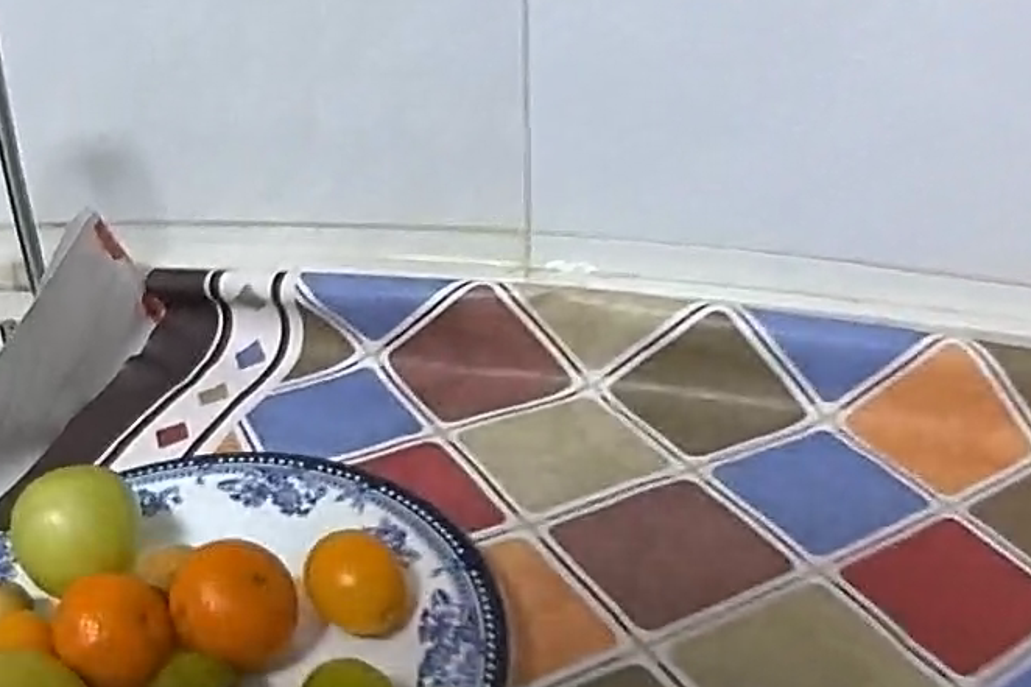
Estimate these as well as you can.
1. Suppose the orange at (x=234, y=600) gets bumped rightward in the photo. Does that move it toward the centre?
yes
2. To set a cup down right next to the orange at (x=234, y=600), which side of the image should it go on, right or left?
left
